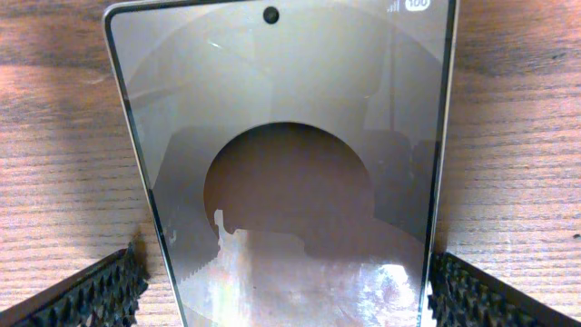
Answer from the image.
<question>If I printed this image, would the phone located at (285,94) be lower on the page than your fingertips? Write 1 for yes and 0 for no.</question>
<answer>0</answer>
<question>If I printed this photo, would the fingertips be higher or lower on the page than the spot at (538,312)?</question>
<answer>higher</answer>
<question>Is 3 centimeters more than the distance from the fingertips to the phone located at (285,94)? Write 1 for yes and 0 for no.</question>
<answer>0</answer>
